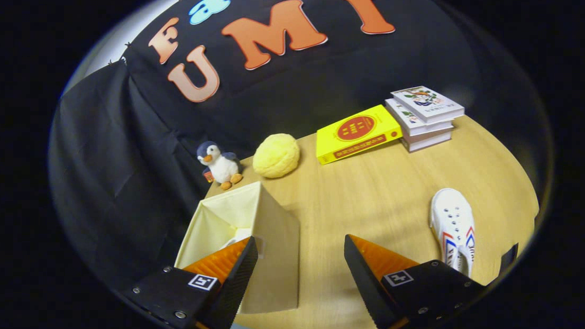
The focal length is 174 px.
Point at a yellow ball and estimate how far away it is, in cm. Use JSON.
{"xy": [277, 155], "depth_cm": 51.4}
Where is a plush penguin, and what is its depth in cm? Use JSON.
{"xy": [218, 164], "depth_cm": 63.1}
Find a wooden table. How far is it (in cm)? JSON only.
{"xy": [377, 194], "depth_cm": 36.1}
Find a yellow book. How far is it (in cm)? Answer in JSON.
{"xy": [358, 133], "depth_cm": 47.6}
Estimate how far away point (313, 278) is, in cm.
26.4
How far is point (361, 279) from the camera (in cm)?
8.6
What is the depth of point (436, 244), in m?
0.206
